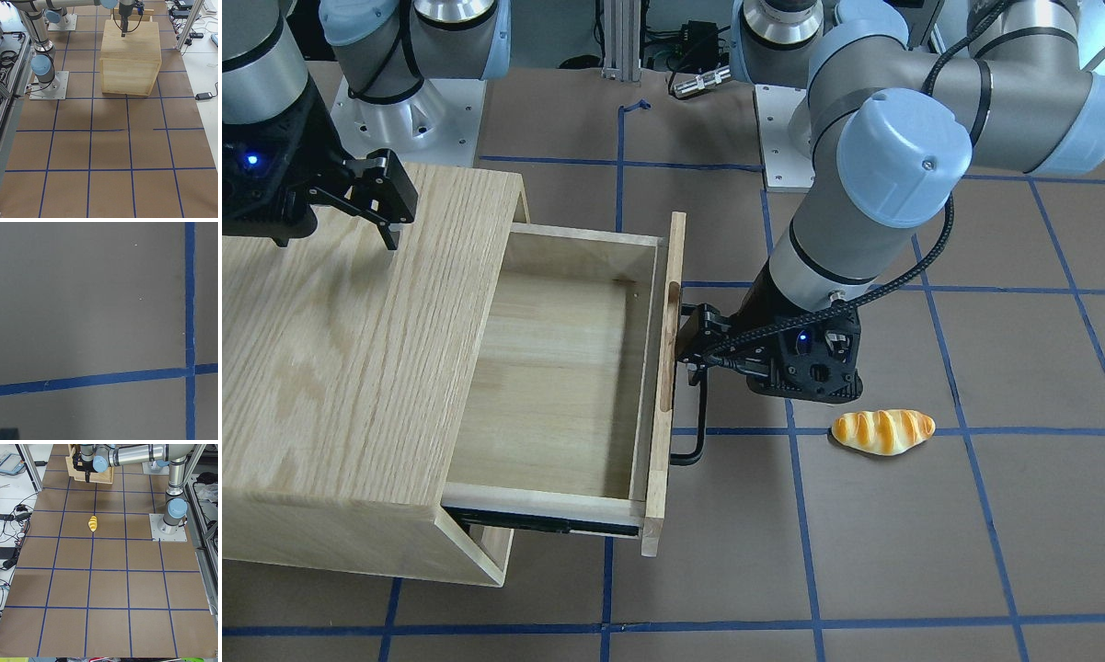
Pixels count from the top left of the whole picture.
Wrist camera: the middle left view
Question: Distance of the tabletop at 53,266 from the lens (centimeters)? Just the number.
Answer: 34.8

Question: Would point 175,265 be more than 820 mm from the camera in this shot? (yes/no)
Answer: no

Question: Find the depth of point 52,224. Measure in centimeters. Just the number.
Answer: 34.3

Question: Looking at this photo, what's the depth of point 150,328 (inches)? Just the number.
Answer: 14.7

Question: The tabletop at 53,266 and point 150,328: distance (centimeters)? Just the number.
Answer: 10.6

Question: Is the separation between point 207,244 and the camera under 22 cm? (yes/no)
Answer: no

